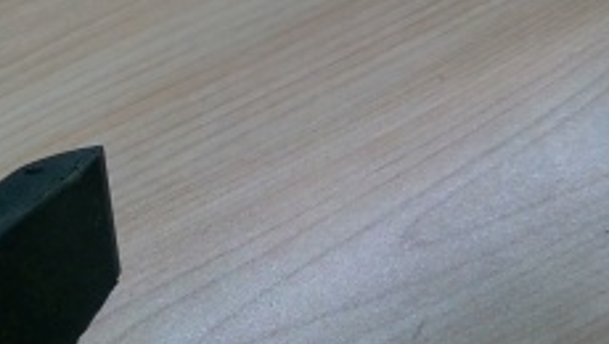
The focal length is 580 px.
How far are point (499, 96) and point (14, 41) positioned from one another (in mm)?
172

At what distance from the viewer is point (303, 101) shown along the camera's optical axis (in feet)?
0.551

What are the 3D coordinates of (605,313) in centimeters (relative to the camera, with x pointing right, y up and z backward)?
(6.3, -3.0, -11.9)

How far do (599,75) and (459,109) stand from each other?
0.127ft

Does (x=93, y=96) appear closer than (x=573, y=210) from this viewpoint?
No

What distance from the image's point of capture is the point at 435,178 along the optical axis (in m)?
0.143

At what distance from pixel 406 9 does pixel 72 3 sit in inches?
5.01

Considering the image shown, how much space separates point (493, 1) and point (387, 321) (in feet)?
0.346

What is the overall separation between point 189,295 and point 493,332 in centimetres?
7.1

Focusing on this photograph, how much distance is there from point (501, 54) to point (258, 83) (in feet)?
0.237

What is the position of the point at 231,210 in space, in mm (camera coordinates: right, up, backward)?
(-19, -10, -152)

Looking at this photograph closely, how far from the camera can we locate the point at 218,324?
0.446ft

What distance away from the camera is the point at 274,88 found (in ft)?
0.567

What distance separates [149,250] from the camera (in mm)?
151

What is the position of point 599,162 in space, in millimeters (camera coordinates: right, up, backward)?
(71, 2, -135)

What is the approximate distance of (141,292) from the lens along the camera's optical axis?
14.5 cm

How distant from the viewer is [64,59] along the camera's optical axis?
19.9 centimetres

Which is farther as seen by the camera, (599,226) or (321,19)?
(321,19)

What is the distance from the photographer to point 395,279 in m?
0.132

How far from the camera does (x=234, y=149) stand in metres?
0.164

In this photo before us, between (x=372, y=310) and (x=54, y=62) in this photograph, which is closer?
(x=372, y=310)
